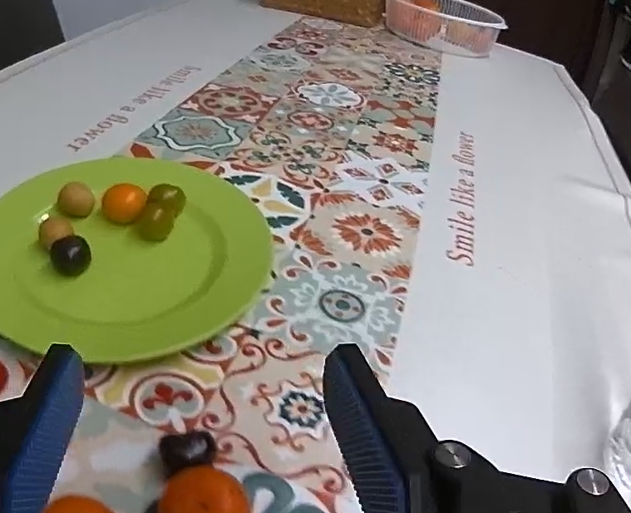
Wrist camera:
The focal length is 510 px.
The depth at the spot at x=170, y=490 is 205mm.
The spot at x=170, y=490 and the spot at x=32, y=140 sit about 405mm from each other.
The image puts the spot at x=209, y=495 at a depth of 201mm.
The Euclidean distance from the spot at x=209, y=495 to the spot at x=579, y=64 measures 2496mm.
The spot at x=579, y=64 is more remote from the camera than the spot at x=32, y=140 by 1627mm.
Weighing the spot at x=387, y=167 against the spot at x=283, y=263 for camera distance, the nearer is the spot at x=283, y=263.
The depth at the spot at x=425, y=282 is 386mm.
